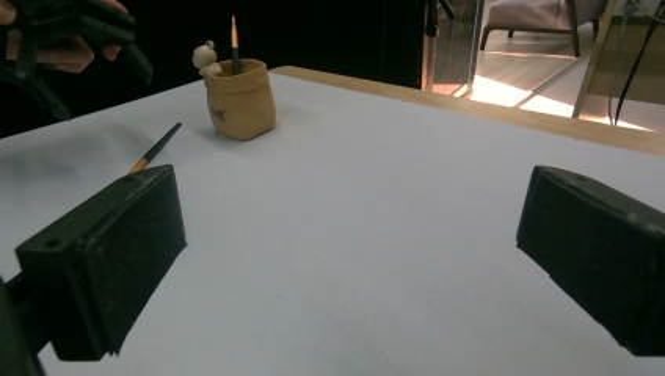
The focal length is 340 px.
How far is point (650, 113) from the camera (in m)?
1.148
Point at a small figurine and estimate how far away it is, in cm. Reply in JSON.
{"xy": [204, 58], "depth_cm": 37.6}
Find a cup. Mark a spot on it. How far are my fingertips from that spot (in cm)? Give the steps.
Where the fingertips would meet: pixel (358, 207), depth ≈ 11.2 cm
Cup: pixel (240, 102), depth ≈ 37.4 cm
Ahead = object depth - fingertip depth = 37.4 - 11.2 = 26.2 cm
Right of the fingertips ≈ -10.9 cm
Down from the fingertips ≈ -10.0 cm
Distance = sqrt(ahead^2 + right^2 + down^2) = sqrt(26.2^2 + (-10.9)^2 + (-10.0)^2) = 30.1 cm
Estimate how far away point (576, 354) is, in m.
0.157
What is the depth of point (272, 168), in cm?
34.1
